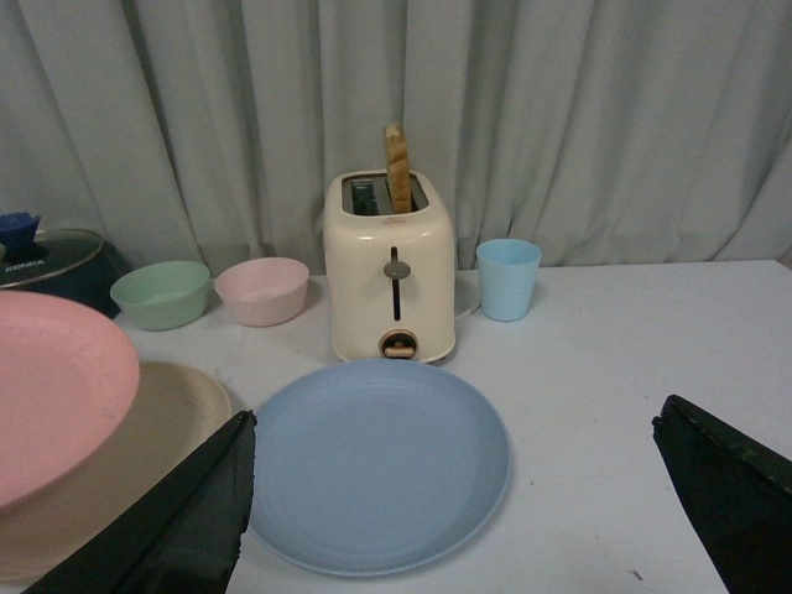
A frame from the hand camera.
In the gripper frame, where vertically is the blue plate at (378, 459) compared with the gripper's line of pointing?
Jog 260 millimetres down.
In the gripper frame, where vertically is the beige plate at (162, 427) compared with the gripper's line of pointing?
Jog 265 millimetres down.
In this image, is the pink plate at (56, 385) less than 200 millimetres from the tips of the fingers? Answer yes or no.
no
What left-right shift would put the TCP in line with the blue plate at (378, 459)?
About 25 millimetres left, I think.
Would the hand remain short of the beige plate at (162, 427) following a 200 millimetres forward move along its axis? Answer yes or no.
yes
lateral delta fingertips to the beige plate at (162, 427)
It comes to 230 millimetres left.
